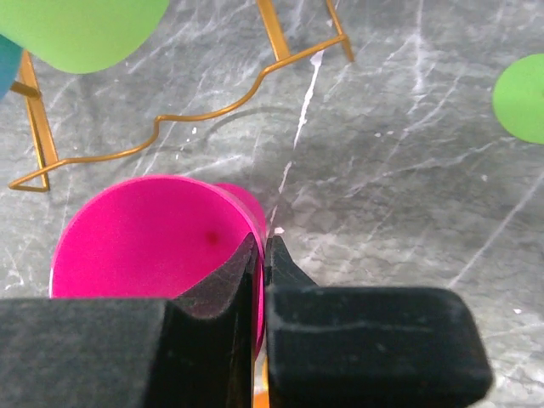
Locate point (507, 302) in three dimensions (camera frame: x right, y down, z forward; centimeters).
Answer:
(18.2, 8.0, 26.2)

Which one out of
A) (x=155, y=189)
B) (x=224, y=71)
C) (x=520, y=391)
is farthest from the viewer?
(x=224, y=71)

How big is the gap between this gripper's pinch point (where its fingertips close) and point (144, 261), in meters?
0.06

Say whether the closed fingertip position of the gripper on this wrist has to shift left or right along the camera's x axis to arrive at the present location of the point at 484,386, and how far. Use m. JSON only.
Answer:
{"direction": "right", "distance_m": 0.021}

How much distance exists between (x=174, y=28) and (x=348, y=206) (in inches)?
9.93

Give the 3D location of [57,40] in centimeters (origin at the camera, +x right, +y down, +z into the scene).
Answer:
(-8.7, -6.4, 13.0)

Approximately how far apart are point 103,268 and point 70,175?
0.27 metres

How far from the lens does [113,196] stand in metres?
0.12

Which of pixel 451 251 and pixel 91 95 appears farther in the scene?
pixel 91 95

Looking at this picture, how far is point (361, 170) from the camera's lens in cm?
29.3

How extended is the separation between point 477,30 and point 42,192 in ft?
1.47

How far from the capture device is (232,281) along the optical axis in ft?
0.30

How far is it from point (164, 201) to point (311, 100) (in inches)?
8.01

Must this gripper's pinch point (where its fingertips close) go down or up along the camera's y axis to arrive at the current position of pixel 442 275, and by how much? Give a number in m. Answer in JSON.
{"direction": "down", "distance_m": 0.044}

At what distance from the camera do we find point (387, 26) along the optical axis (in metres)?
0.30

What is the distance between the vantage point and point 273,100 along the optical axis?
31.4 centimetres

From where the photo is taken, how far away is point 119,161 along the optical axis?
341 millimetres

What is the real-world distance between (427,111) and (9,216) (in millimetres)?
442

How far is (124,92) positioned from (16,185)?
139 millimetres

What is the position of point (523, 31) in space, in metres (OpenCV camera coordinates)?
(0.204, -0.141, 0.276)

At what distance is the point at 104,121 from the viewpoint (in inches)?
13.72

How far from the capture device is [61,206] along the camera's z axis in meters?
0.35

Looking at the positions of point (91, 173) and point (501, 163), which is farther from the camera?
point (91, 173)

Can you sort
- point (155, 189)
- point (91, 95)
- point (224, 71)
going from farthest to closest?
1. point (91, 95)
2. point (224, 71)
3. point (155, 189)

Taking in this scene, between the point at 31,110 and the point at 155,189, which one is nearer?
the point at 155,189

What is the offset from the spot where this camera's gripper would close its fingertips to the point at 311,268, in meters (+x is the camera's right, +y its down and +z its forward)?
(0.032, 0.042, 0.145)

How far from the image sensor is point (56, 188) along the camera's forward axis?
35.4 cm
